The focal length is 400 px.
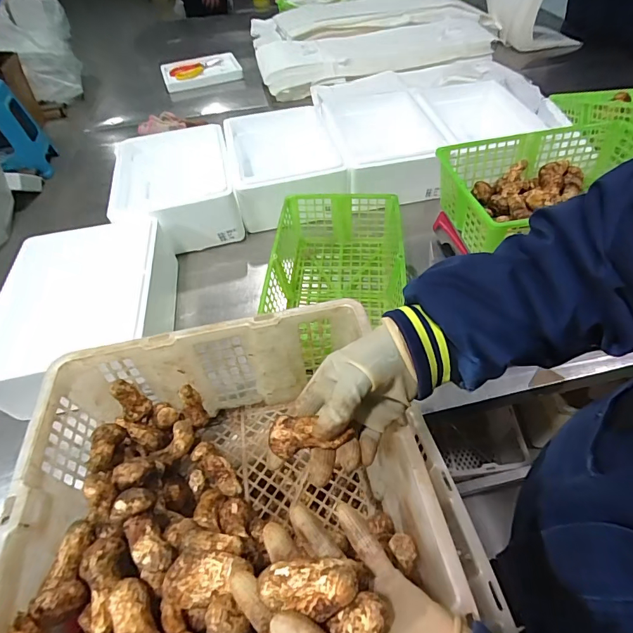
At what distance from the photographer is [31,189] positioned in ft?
6.751

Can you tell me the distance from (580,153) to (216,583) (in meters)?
0.811

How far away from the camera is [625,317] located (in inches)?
12.23

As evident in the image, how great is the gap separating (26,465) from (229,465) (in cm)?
20.2

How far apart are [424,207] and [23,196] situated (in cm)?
211.9

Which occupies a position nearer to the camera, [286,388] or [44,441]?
[44,441]

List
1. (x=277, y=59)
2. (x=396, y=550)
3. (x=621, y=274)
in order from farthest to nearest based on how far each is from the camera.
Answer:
1. (x=277, y=59)
2. (x=396, y=550)
3. (x=621, y=274)

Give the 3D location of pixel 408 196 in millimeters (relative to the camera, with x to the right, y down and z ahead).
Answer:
(206, -268, 860)

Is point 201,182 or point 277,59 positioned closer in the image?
point 201,182

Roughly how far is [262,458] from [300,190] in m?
0.511

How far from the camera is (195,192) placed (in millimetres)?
955

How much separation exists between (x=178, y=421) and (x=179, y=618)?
20.7 centimetres

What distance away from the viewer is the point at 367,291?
72.6 cm

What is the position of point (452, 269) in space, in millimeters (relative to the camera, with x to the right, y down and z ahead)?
(120, -42, 343)

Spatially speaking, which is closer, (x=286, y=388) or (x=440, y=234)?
(x=286, y=388)

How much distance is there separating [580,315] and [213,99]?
1.278m

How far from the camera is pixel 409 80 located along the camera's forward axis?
111.6cm

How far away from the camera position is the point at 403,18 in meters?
1.243

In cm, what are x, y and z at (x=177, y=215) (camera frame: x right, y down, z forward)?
(-25.6, -19.0, 74.9)

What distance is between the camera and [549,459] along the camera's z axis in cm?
45.8

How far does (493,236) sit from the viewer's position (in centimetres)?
51.3

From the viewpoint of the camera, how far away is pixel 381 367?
0.317 meters

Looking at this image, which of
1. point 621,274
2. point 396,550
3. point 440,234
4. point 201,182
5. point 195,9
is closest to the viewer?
point 621,274
